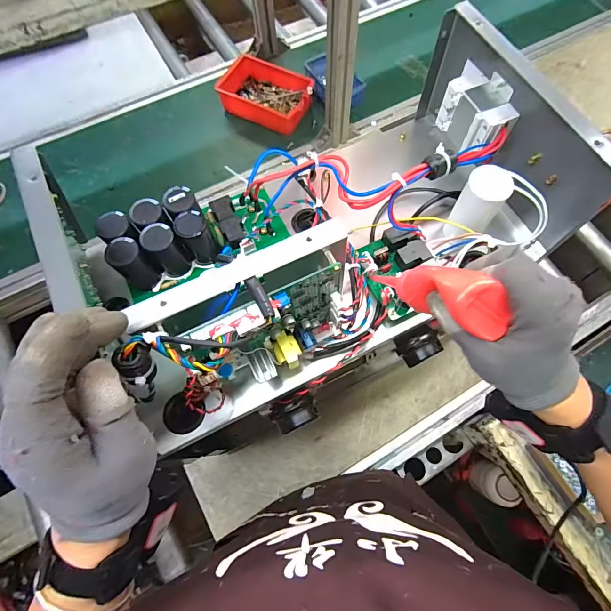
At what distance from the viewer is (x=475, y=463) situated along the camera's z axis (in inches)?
34.73

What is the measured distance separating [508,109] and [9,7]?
56.3 cm

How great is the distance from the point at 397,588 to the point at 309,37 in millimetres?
1150

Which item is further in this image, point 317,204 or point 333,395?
point 333,395

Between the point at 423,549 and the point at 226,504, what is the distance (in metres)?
0.437

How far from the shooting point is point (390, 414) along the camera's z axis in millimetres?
613

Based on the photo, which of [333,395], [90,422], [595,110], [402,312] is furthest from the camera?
[595,110]

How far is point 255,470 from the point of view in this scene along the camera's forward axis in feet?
1.945

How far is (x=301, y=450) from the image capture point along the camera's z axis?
597 millimetres

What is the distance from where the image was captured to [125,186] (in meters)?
0.815

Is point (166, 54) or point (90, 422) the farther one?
point (166, 54)

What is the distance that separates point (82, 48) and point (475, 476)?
1.482 m

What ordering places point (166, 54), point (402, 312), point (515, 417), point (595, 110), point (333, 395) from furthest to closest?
point (166, 54)
point (595, 110)
point (333, 395)
point (402, 312)
point (515, 417)

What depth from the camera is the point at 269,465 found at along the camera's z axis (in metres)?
0.593

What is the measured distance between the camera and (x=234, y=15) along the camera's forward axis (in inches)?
57.53

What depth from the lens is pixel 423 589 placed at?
186mm

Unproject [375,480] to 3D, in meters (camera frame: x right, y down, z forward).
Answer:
(0.092, 0.227, 0.439)

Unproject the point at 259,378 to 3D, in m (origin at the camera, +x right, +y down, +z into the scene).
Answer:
(-0.041, 0.070, 0.331)

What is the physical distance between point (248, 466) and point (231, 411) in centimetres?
27.5

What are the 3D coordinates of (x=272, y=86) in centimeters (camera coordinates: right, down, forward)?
(-7.6, -53.4, 89.2)

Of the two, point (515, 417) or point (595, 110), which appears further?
point (595, 110)

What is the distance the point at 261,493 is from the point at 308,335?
372 mm

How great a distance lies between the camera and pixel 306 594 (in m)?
0.189
